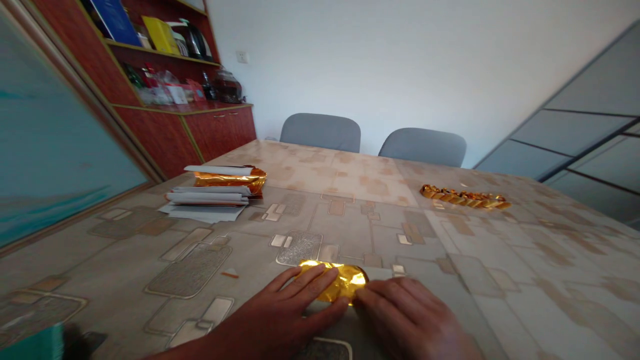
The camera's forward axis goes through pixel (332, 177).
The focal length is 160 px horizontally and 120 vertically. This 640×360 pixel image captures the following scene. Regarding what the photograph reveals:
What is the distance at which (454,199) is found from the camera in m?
0.460

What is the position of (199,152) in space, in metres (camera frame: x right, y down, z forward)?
(-0.935, -0.237, 1.108)

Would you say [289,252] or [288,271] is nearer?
[288,271]

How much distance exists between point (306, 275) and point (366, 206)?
232mm

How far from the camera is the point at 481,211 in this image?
0.452 metres

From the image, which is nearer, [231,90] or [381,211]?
[381,211]

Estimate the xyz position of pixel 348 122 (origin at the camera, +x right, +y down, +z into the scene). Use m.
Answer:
(0.078, -0.366, 0.776)

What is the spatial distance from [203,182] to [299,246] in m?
0.301

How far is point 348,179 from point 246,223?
0.318 meters

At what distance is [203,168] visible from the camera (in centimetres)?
34.7

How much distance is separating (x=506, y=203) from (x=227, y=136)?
1747mm

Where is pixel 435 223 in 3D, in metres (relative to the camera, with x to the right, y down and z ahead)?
(0.248, 0.145, 0.377)

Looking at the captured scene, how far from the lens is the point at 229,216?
0.313 m

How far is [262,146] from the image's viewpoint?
65.3cm

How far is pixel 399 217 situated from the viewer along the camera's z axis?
1.236 ft

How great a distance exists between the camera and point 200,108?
1291mm

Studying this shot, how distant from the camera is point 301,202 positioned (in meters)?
0.383

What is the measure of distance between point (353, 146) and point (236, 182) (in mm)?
588

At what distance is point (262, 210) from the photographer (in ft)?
1.118

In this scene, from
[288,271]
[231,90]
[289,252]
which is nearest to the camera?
[288,271]

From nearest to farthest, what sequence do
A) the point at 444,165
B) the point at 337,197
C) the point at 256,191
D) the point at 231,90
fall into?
1. the point at 256,191
2. the point at 337,197
3. the point at 444,165
4. the point at 231,90

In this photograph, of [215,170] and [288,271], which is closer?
[288,271]

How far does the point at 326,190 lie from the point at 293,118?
556 millimetres
